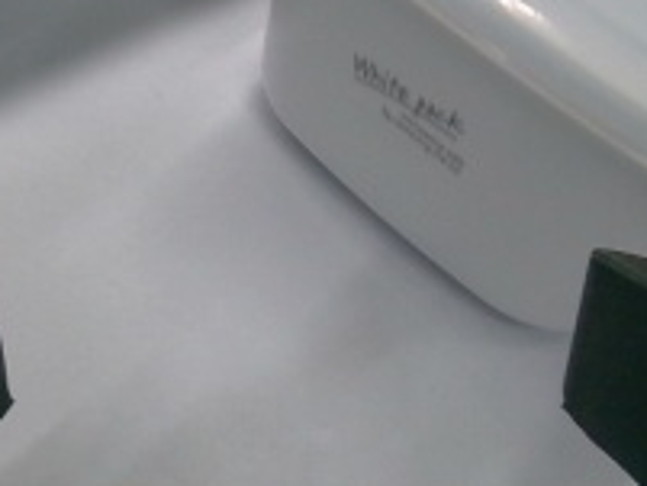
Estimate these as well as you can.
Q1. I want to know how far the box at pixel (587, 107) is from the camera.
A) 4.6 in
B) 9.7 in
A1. A

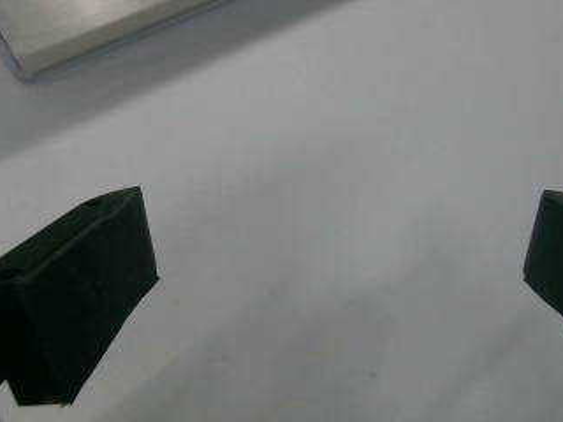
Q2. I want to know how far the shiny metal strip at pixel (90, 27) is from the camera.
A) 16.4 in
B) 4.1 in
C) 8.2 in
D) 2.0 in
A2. C

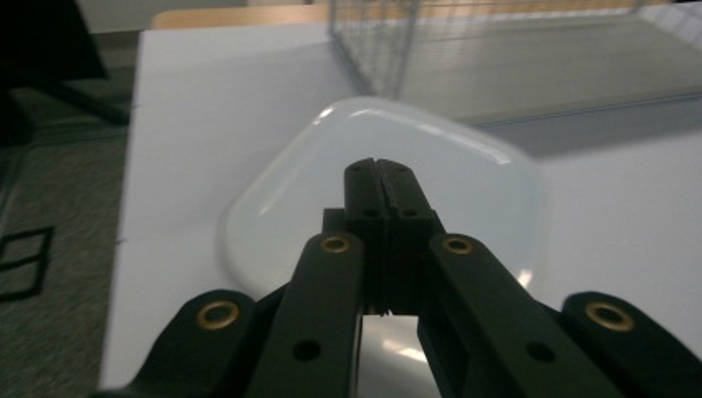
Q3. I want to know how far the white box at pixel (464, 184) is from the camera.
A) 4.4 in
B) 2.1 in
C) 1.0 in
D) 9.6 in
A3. D

